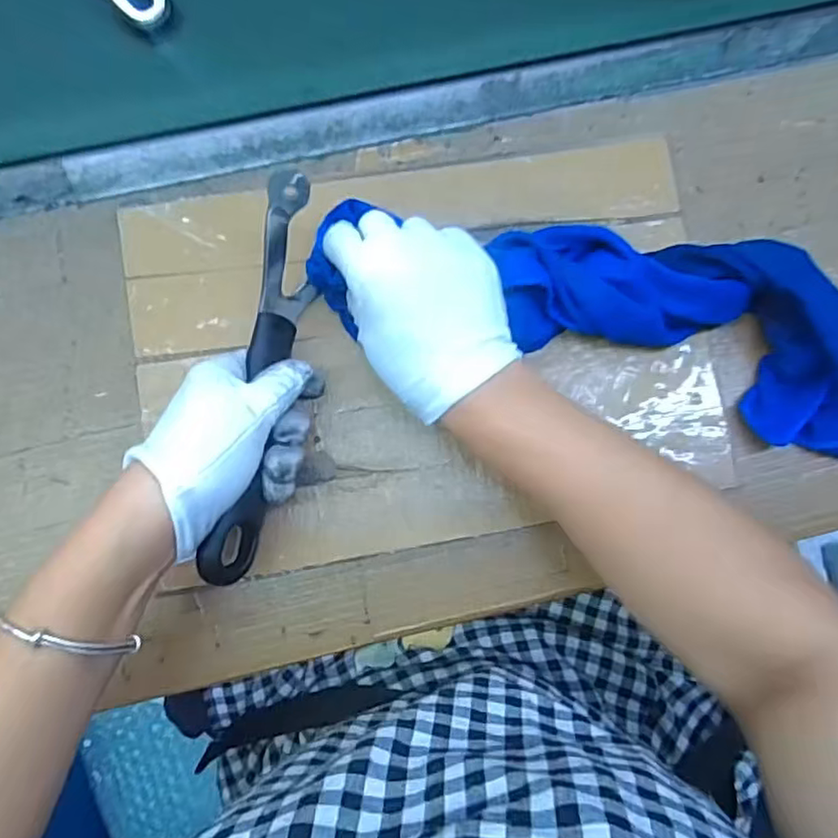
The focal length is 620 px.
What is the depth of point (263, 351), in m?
0.337
